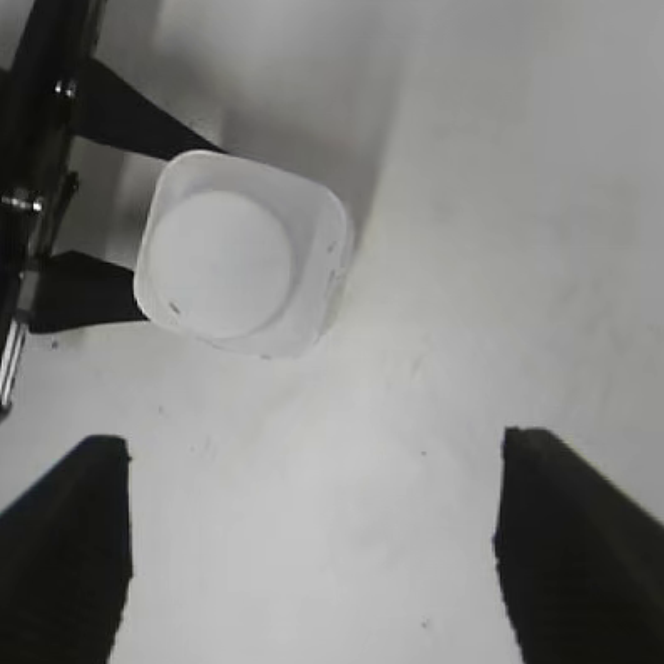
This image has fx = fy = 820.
(1) How far is the cap at pixel (228,270) from the end of the gripper fingers in inches? Answer in a sentence.
Solution: The cap at pixel (228,270) is located 4.1 in from the end effector's fingertips.
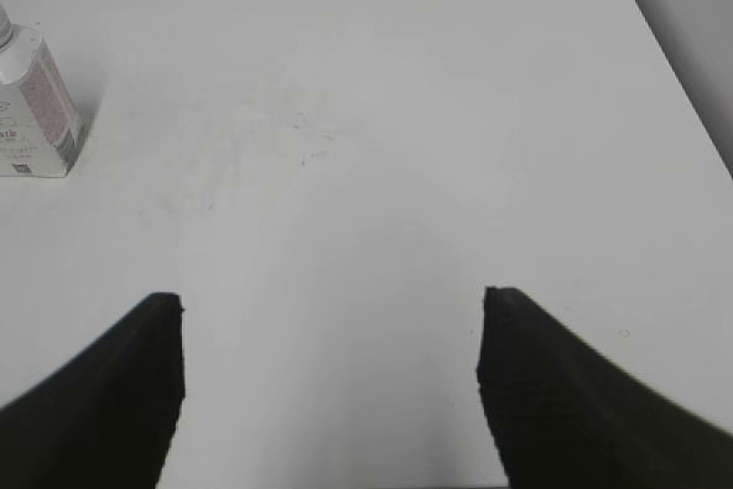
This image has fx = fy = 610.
(2) How far is the bottle from the end of the gripper fingers in inches? Answer in a sentence.
Solution: The bottle is located 13.7 in from the end effector's fingertips.
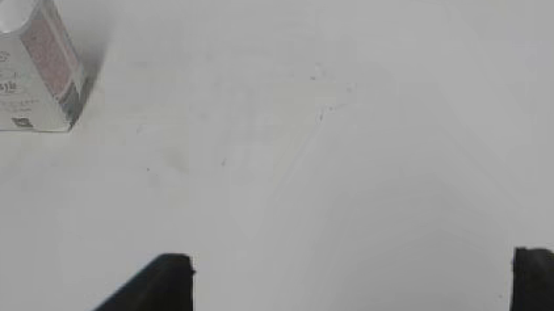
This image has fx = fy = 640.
(3) How far is the bottle from the end of the gripper fingers in inches? Answer in a sentence.
Solution: The bottle is located 13.8 in from the end effector's fingertips.
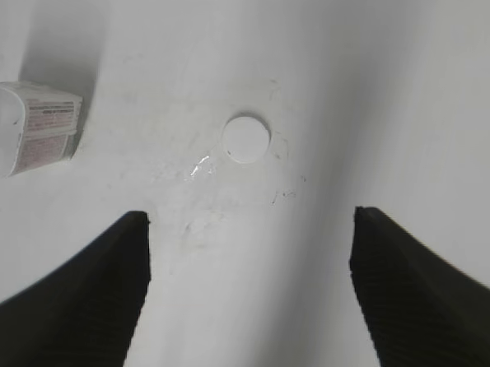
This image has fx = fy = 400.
(4) How far is the small wet-looking glint at pixel (196,169) from the end of the gripper fingers in inches? Answer in a sentence.
Solution: The small wet-looking glint at pixel (196,169) is located 8.7 in from the end effector's fingertips.
